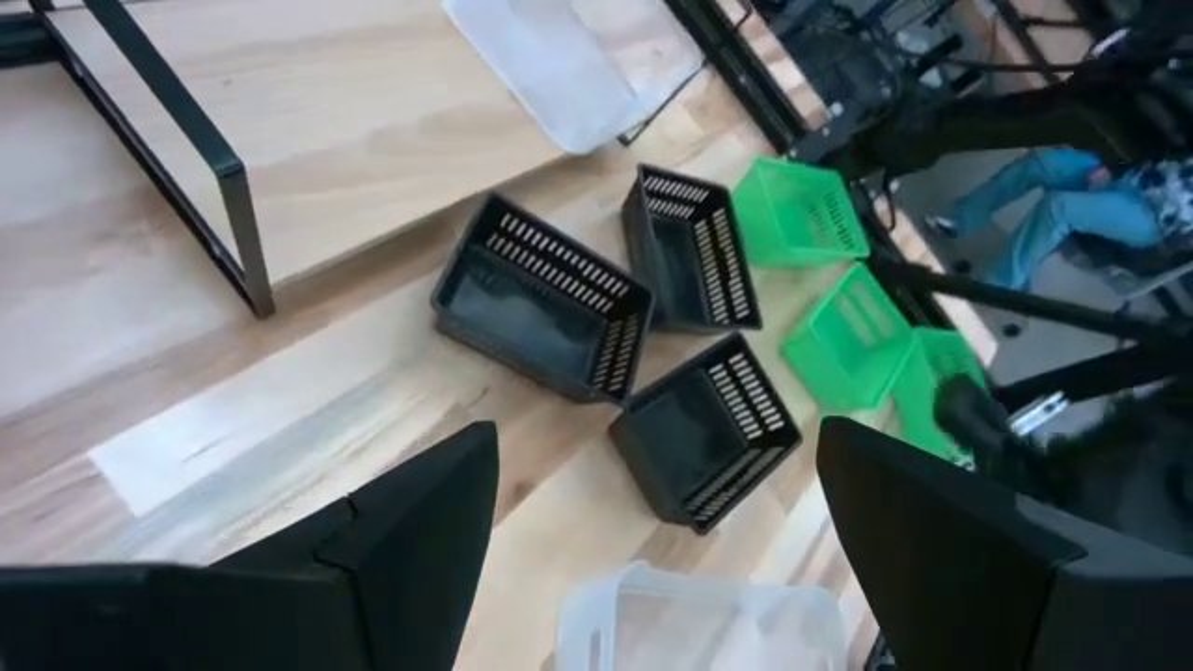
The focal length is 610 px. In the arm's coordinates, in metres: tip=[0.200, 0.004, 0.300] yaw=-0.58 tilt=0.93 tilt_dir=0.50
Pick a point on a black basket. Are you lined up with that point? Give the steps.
Black basket: pixel (535, 301)
Going straight down, the gripper lands at: (331, 567)
Offset right in the picture ≈ 0.122 m
Offset up in the picture ≈ 0.213 m
Picture right, in the arm's axes = (cos(yaw), sin(yaw)) = (cos(-0.58), sin(-0.58)) = (0.836, -0.548)
Picture up, in the arm's axes = (-sin(yaw), cos(yaw)) = (0.548, 0.836)
Move = offset right × picture right + offset up × picture up = 0.122 × (0.836, -0.548) + 0.213 × (0.548, 0.836) = (0.219, 0.111) m
Target = tip + move = (0.200, 0.004) + (0.219, 0.111) = (0.419, 0.115) m
Length of the move = √(0.219² + 0.111²) = 0.246 m
Lined up (within 0.02 m)? 0.246 ≥ 0.02, so no
